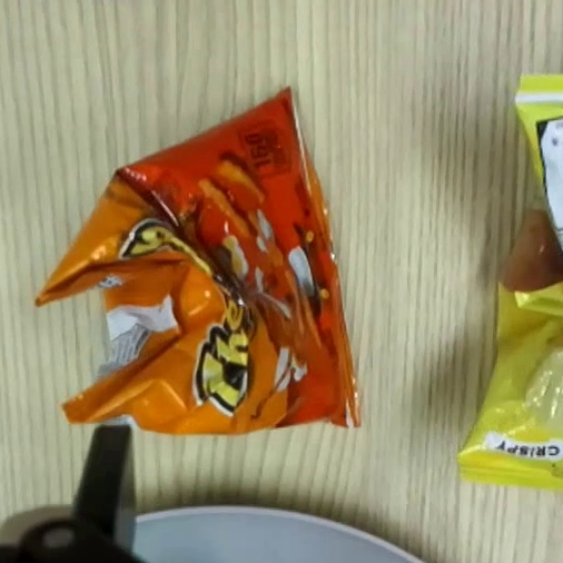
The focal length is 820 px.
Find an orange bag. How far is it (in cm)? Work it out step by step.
Location: (199, 249)
Edges: (161, 151), (214, 431)
Size in pixels = sqrt((214 - 161)^2 + (431 - 151)^2) = 285 px
Real size ≈ 8.7 cm
Depth = focal length * real size / size in pixels = 820 * 8.7 / 285 = 25.0 cm
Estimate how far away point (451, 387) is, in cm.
30.6
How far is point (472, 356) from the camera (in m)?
0.30
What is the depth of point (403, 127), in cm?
28.4
